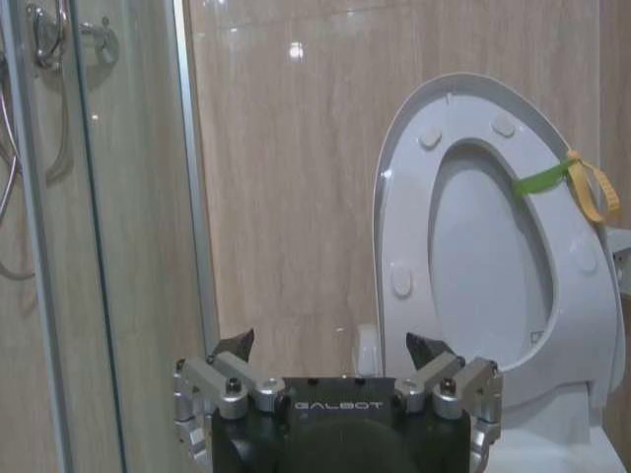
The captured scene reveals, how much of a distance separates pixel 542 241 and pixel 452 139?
0.663 feet

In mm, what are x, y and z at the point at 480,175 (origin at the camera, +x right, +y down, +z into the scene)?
(308, -93, 603)

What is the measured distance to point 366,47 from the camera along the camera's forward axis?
2.763 feet

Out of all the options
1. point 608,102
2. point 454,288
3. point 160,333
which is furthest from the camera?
point 608,102

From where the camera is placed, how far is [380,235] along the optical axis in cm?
56.0

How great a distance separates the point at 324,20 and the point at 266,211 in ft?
1.344

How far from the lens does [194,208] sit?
85.2 centimetres

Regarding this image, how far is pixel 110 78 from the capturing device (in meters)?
0.587

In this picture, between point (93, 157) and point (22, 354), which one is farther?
point (22, 354)

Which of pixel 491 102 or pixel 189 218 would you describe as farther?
pixel 189 218

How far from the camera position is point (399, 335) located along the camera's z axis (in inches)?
20.86

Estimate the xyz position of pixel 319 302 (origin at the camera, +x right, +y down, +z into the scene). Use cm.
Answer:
(0.5, 12.4, 87.3)

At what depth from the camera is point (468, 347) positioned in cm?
57.9

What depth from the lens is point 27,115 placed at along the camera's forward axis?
1.332 feet

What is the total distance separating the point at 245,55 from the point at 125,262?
0.516 metres

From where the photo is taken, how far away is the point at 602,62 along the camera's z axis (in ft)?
2.712

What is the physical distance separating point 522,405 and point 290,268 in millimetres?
562
